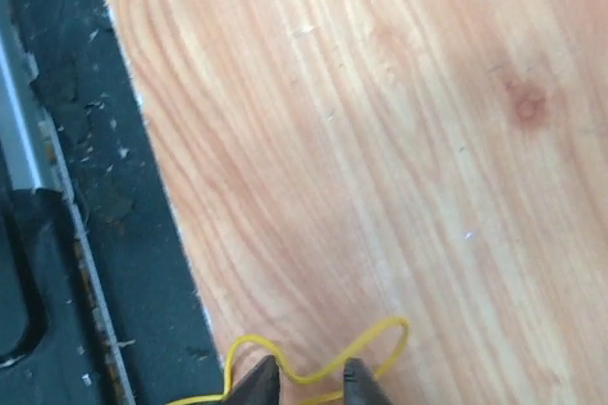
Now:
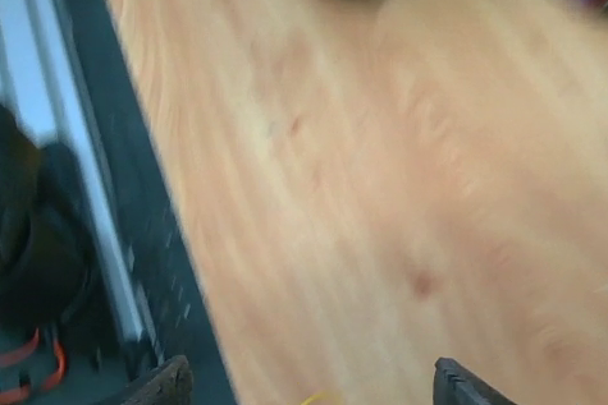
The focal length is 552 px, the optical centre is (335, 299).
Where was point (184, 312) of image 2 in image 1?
[119, 155]
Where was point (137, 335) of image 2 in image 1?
[33, 185]
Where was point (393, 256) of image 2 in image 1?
[478, 53]
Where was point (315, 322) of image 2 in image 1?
[336, 169]
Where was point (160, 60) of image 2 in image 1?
out of view
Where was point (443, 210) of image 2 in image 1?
out of view
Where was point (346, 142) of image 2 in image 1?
out of view
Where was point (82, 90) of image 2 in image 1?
out of view
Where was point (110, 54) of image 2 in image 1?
out of view
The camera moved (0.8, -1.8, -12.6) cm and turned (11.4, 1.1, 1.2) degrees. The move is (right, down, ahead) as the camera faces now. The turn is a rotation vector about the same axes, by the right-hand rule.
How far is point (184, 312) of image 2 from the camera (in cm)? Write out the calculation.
Same point in image 1: (119, 155)
Lens distortion: small
Corrected for the turn = (119, 155) rotated by (-11.4, -1.1, -1.2) degrees = (112, 272)
Parallax in x = 112 - 184 = -72 px
Pixels from centre = 112 - 335 = -223 px
Depth = (focal length * move right - pixels from centre * move ahead) / parallax = (552 * 0.8 - (-223) * (-12.6)) / (-72) = (441.6 - 2809.8) / (-72) = -2368.2 / (-72) = 32.9 cm
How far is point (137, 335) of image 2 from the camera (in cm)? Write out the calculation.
Same point in image 1: (33, 185)
Lens distortion: small
Corrected for the turn = (33, 185) rotated by (-11.4, -1.1, -1.2) degrees = (24, 302)
Parallax in x = 24 - 137 = -113 px
Pixels from centre = 24 - 335 = -311 px
Depth = (focal length * move right - pixels from centre * move ahead) / parallax = (552 * 0.8 - (-311) * (-12.6)) / (-113) = (441.6 - 3918.6) / (-113) = -3477 / (-113) = 30.8 cm
